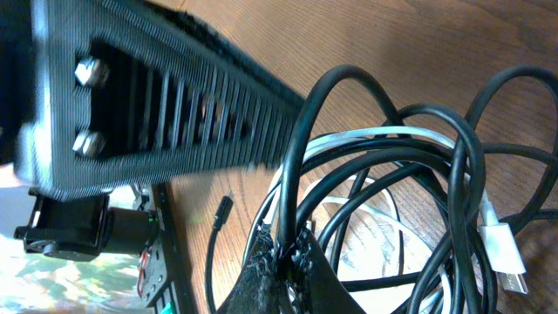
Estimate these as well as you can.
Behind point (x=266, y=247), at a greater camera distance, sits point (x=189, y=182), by 0.350 metres.
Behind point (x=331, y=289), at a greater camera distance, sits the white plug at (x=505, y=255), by 0.047 metres.
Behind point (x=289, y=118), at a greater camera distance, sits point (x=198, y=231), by 0.292 metres.
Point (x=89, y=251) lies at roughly 0.338 metres from the camera.
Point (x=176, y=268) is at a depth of 0.369 metres.
